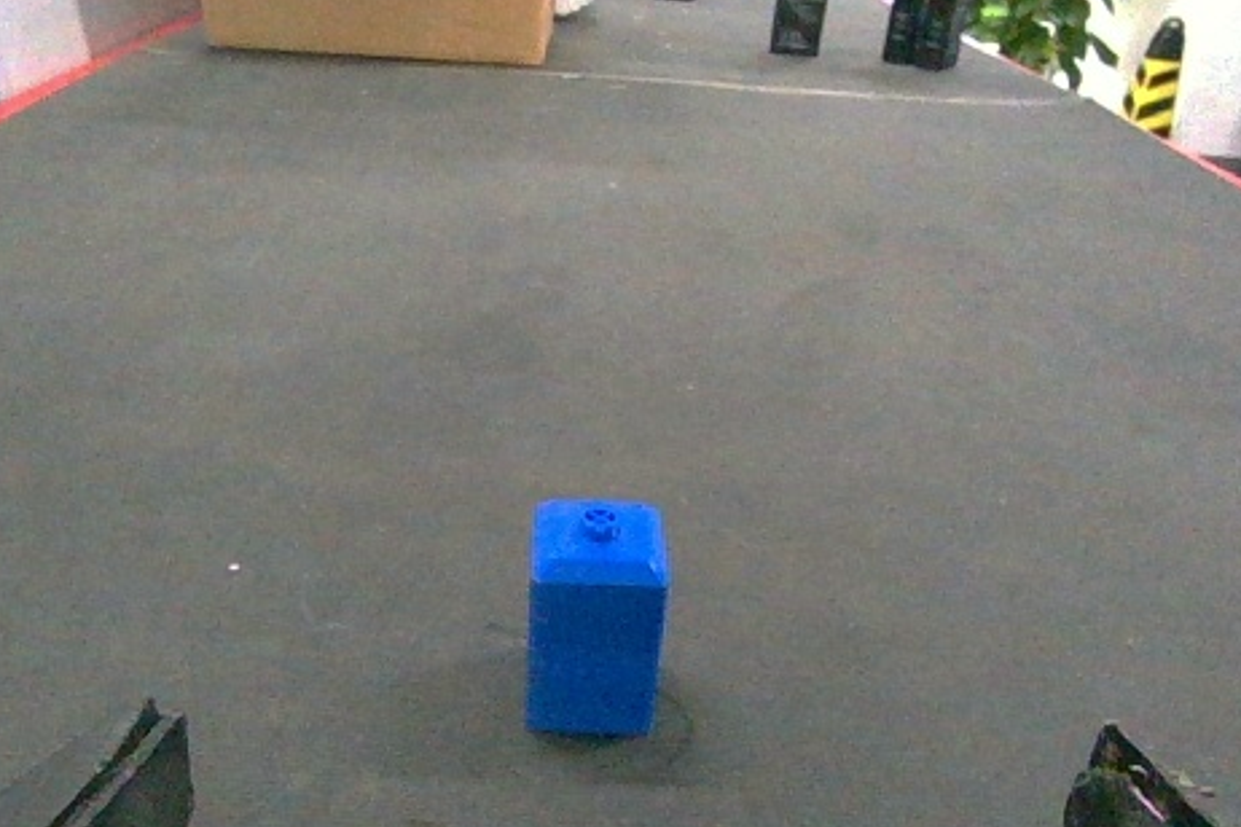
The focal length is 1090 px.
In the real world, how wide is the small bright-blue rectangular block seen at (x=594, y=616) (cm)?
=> 5 cm.
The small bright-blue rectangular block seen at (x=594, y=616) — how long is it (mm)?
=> 83 mm.
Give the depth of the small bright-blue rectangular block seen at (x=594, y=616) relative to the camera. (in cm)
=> 36 cm.
